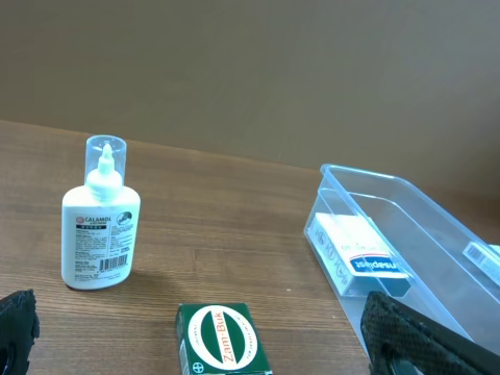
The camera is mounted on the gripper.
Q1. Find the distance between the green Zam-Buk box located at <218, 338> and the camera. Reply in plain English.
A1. The depth is 26.3cm.

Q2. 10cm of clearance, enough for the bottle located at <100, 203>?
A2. yes

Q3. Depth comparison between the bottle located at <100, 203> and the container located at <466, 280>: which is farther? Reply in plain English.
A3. The container sits farther back.

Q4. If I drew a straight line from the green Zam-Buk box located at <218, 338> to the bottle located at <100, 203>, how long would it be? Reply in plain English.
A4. I'd say 13.9cm.

